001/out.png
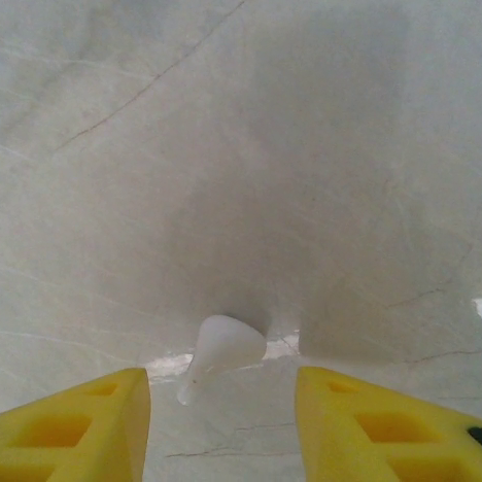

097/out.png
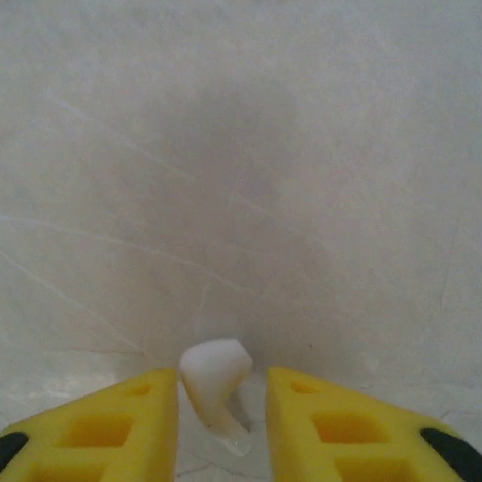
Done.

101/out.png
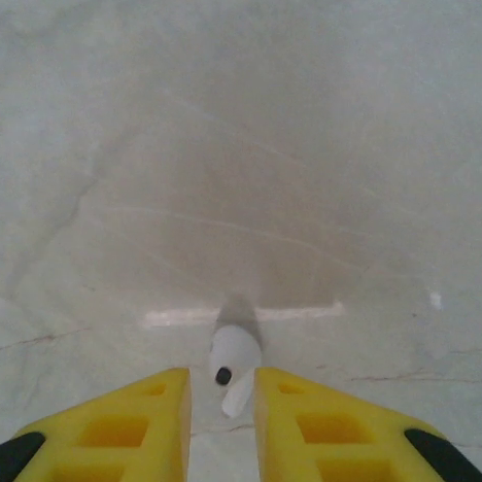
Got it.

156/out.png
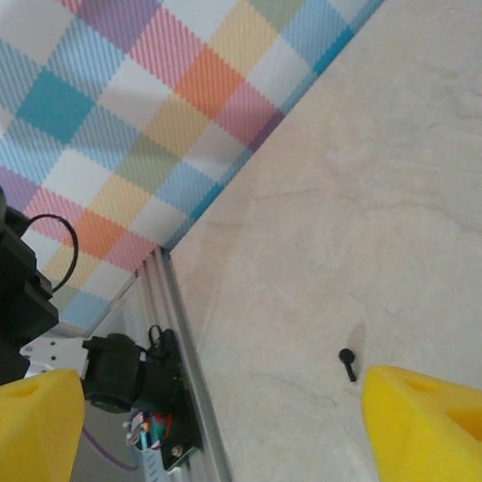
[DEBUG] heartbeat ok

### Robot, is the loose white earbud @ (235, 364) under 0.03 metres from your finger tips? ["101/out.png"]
Yes.

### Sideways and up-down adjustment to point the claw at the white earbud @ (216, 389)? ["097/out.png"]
Jog 0.001 metres to the left and 0.002 metres down.

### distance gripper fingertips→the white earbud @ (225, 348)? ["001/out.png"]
The white earbud @ (225, 348) is 0.012 metres away.

